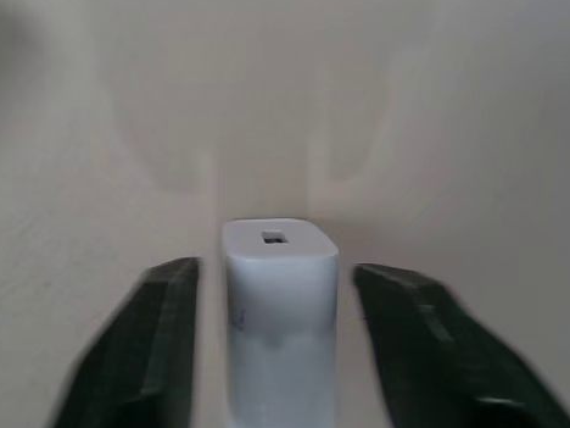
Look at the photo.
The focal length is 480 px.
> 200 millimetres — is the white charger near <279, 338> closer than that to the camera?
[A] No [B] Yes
[B]
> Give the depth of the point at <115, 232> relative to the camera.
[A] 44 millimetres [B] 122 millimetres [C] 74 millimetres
[B]
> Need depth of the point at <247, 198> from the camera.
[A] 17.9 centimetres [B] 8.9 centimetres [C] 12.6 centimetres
[C]
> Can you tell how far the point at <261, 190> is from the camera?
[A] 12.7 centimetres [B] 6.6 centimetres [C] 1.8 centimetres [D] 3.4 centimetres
[A]
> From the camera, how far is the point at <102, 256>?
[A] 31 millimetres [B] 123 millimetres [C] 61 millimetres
[B]
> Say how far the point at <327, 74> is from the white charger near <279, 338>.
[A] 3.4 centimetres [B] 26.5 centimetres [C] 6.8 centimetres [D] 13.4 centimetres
[C]
